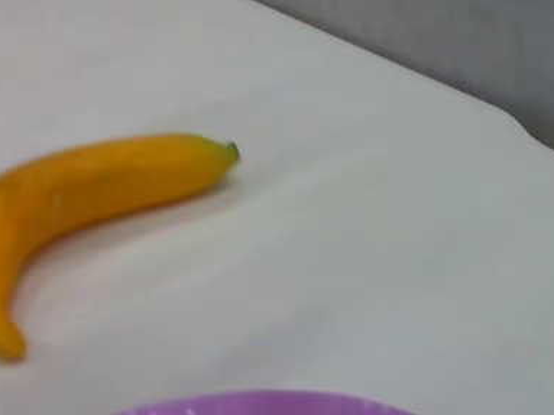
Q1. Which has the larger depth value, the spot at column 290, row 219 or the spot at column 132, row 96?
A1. spot at column 132, row 96

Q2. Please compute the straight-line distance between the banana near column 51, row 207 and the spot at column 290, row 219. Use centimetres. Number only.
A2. 13.2

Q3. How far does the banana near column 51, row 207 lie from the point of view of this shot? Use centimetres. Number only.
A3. 42.3

